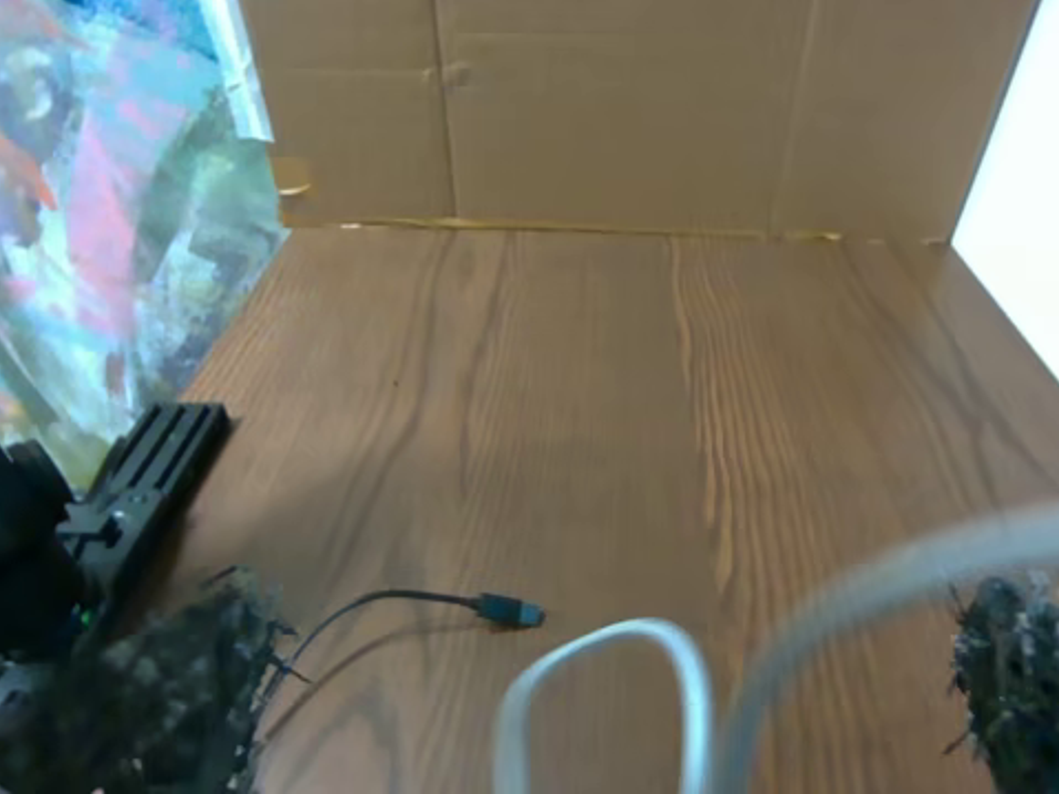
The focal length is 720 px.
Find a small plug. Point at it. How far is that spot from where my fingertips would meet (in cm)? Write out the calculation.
Where the fingertips would meet: at (593, 655), depth ≈ 9.5 cm
Small plug: at (509, 613), depth ≈ 45.4 cm
Ahead = object depth - fingertip depth = 45.4 - 9.5 = 35.9 cm
Right of the fingertips ≈ -5.4 cm
Down from the fingertips ≈ 10.6 cm
Straight-line distance = √(ahead² + right² + down²) = √(35.9² + (-5.4)² + 10.6²) = 37.8 cm
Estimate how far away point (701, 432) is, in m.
0.605
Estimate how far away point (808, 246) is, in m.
0.864
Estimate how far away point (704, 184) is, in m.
0.845
